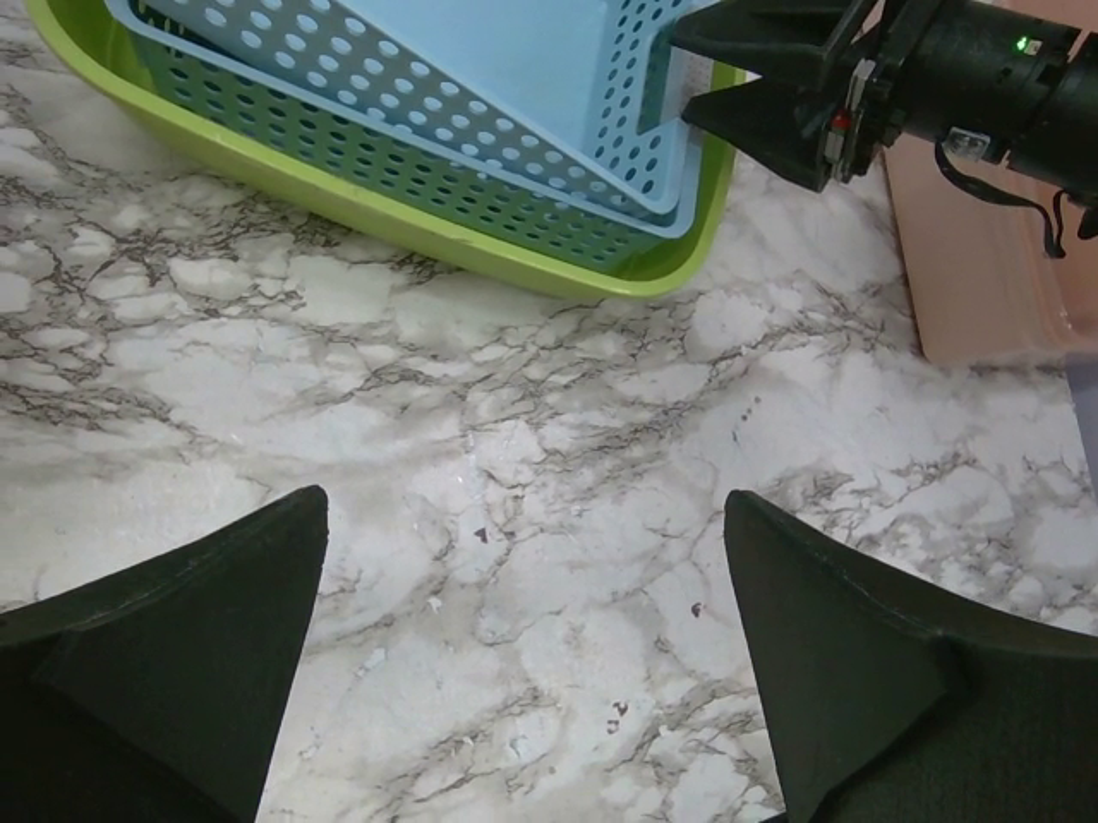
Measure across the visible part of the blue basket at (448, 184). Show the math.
True size ≈ 27.2 cm
Edges: (141, 59), (673, 237)
Apparent size = √((673 - 141)² + (237 - 59)²) = 561 px
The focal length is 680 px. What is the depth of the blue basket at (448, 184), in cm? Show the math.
Depth = focal length · true size / apparent size = 680 · 27.2 / 561 = 33.0 cm
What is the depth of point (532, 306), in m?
0.428
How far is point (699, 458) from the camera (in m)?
0.458
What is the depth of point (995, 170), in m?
0.454
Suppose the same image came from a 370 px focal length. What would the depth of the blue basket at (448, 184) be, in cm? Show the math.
Depth = focal length · true size / apparent size = 370 · 27.2 / 561 = 17.9 cm
